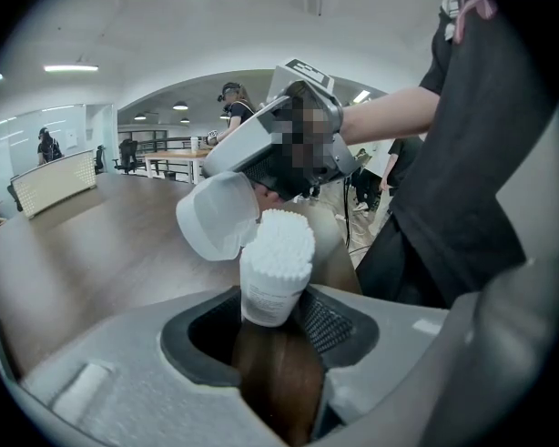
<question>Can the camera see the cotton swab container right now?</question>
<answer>yes</answer>
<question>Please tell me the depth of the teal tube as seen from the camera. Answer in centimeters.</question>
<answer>I'd need a view that shows the teal tube, and this one doesn't.</answer>
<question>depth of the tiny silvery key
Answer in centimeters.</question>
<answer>I can't spot any tiny silvery key.</answer>
